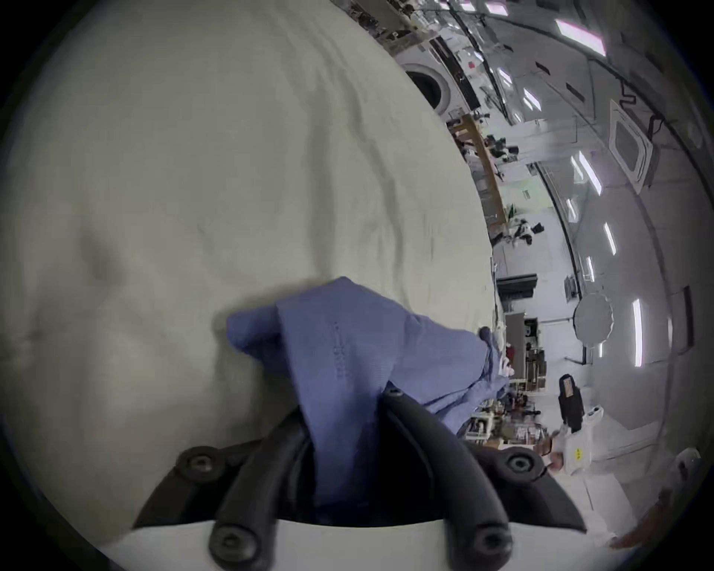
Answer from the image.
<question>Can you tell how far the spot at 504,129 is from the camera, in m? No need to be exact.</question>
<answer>Maybe 4.16 meters.</answer>
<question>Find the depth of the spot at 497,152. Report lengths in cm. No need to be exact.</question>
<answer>It's roughly 305 centimeters from the lens.</answer>
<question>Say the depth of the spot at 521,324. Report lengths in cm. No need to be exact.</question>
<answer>Looks like 303 centimeters.</answer>
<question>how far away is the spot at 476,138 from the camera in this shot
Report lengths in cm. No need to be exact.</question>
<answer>Maybe 114 centimeters.</answer>
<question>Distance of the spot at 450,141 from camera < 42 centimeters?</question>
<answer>nope</answer>
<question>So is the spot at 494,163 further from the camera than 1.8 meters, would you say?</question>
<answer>yep</answer>
